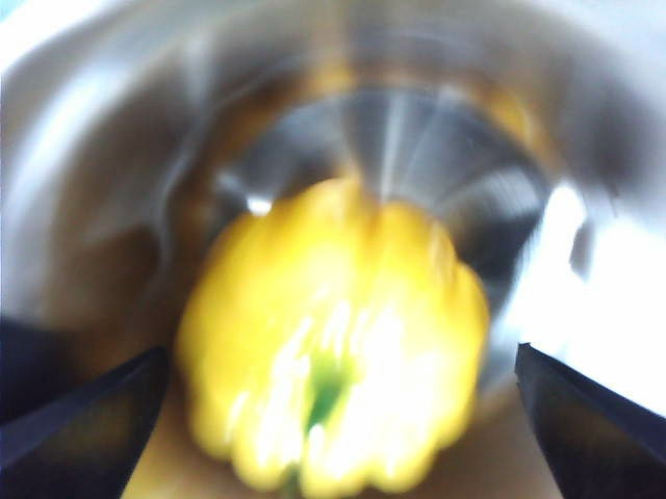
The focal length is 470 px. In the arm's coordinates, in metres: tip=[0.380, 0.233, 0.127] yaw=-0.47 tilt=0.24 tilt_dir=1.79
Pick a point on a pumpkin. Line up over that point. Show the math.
Pumpkin: at (333, 385)
Spot straight below the gripper: (345, 360)
Gap right in the picture ≈ 0.000 m
Gap up in the picture ≈ 0.002 m
Picture right, in the arm's axes = (cos(yaw), sin(yaw)) = (cos(-0.47), sin(-0.47)) = (0.892, -0.453)
Picture up, in the arm's axes = (-sin(yaw), cos(yaw)) = (0.453, 0.892)
Move = gap right * picture right + gap up * picture up = 0.000 * (0.892, -0.453) + 0.002 * (0.453, 0.892) = (0.001, 0.002) m
Target = tip + move = (0.380, 0.233) + (0.001, 0.002) = (0.381, 0.235) m
Distance to move = sqrt(0.001^2 + 0.002^2) = 0.002 m
Already lined up (within 0.02 m)? 0.002 < 0.02, so yes
